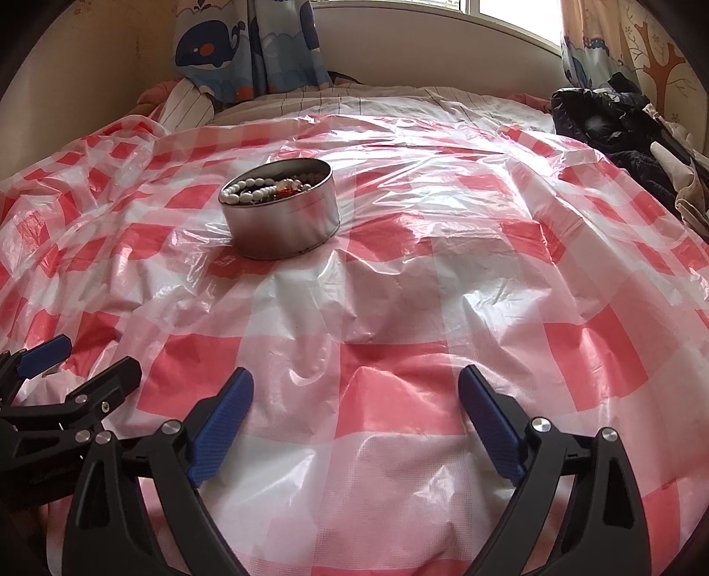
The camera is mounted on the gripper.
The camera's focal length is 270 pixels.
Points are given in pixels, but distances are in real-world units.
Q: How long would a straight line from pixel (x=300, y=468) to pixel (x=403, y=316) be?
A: 9.1 cm
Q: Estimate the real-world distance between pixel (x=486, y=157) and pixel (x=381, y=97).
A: 55.5 cm
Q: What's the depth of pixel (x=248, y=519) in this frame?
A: 7.4 cm
